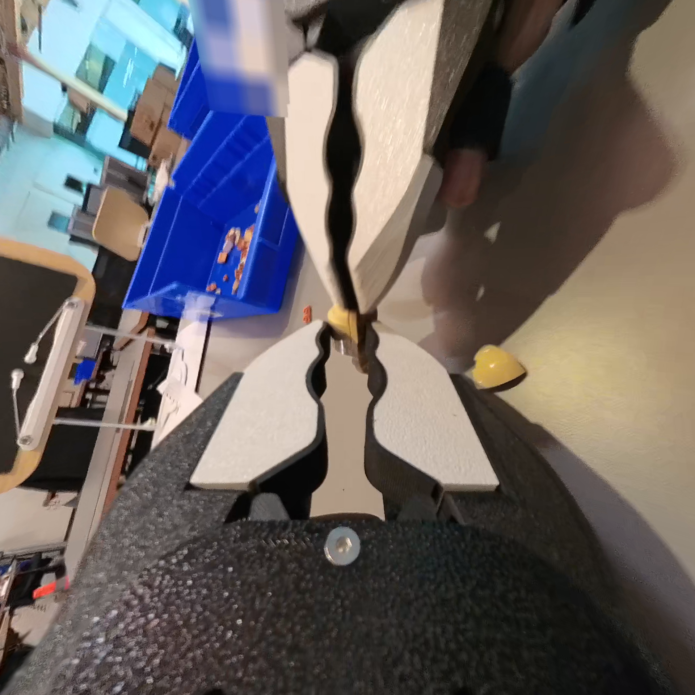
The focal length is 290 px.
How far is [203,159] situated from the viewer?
38.7 centimetres

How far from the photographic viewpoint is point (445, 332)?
17.0cm

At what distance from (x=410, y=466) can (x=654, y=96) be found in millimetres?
190

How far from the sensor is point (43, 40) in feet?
14.229

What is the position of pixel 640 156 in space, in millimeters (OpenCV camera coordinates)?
(125, -81, 124)

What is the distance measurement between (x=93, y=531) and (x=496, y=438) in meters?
1.835

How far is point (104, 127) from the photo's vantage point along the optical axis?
490.8 centimetres

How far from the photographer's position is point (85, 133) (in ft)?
16.376

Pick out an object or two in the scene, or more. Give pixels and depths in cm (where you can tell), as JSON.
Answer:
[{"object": "pale table", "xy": [601, 338], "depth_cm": 11.9}, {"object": "tiny orange brick", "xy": [307, 313]}, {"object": "blue bin", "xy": [225, 233]}]

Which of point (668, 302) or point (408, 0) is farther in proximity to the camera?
point (668, 302)

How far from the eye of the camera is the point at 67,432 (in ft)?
6.403

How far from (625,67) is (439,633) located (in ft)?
0.748

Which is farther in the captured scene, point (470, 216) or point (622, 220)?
point (470, 216)

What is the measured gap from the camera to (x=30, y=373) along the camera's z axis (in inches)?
15.93

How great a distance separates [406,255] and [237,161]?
373 millimetres

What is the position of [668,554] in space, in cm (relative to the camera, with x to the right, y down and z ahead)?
(10.4, 6.7, 9.4)

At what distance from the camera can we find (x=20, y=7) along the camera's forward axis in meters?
4.138

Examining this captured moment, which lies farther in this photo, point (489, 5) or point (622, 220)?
point (622, 220)
